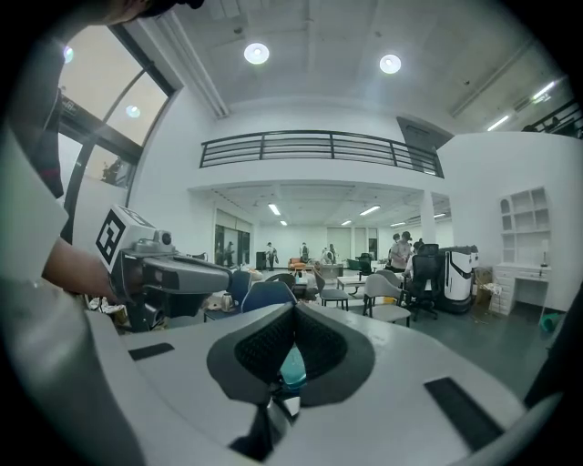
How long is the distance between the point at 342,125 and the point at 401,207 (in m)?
4.072

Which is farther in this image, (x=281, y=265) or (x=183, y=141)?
(x=281, y=265)

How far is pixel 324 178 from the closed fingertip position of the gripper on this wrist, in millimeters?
2896

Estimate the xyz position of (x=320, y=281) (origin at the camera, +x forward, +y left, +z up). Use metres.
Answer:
(1.937, -0.406, -0.678)

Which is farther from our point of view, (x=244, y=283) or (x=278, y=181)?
(x=278, y=181)

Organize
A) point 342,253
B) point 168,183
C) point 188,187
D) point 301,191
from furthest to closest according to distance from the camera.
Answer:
point 342,253 > point 301,191 > point 188,187 > point 168,183

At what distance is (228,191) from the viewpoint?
13.344 feet

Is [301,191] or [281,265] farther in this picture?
[281,265]

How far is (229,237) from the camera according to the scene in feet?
18.713

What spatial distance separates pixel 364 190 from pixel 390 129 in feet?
7.364

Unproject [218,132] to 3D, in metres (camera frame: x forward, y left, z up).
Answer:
(3.392, 2.302, 3.202)

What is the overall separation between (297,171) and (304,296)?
2.674 meters

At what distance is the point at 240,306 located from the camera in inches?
60.84

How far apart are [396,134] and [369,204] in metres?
2.629

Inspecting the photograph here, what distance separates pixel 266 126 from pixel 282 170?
1.891 m

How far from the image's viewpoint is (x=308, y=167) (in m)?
2.694

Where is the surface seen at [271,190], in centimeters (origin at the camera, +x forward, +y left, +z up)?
(398.3, 61.1, 133.7)

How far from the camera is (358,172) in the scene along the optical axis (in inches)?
104.13

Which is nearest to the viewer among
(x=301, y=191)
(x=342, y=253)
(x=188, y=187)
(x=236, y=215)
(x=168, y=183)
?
(x=168, y=183)

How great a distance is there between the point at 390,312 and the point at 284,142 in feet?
12.766

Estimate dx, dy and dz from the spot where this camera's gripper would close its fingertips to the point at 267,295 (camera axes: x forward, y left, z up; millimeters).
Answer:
(1117, 228, -511)

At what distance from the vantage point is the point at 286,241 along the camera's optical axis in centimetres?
751.9

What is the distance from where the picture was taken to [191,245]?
10.610 ft

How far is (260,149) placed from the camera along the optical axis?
9.948 ft

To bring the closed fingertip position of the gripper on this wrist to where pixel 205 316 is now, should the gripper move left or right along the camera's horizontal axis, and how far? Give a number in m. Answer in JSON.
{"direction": "left", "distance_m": 1.070}

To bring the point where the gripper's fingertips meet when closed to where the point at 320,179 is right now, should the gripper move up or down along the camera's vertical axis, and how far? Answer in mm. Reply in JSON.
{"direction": "up", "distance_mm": 1187}

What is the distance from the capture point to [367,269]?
534.5 centimetres
